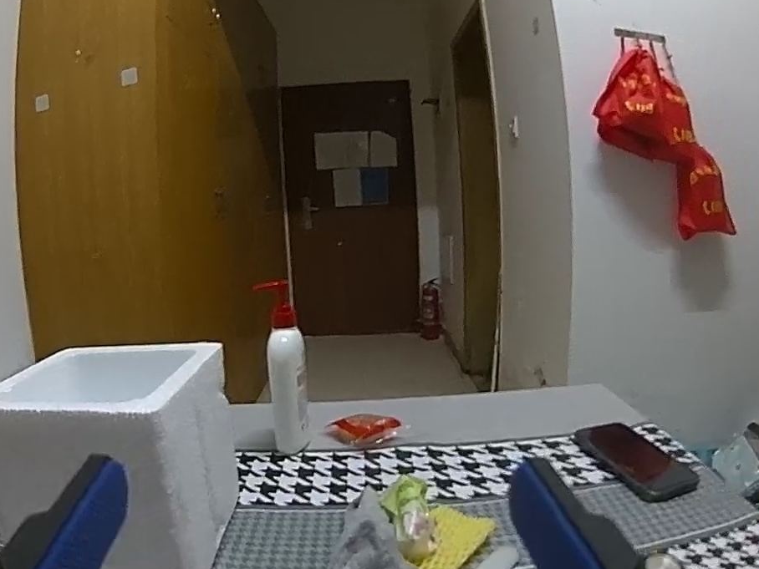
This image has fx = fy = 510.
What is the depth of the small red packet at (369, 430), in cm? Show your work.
True size ~ 8.6 cm
Edges: (328, 430), (397, 430)
Apparent size = 397 - 328 = 69 px
Distance from the camera = focal length * true size / apparent size = 510 * 8.6 / 69 = 63.6 cm
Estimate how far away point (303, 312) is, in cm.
426.3
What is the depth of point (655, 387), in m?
1.442
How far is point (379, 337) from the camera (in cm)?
412.5
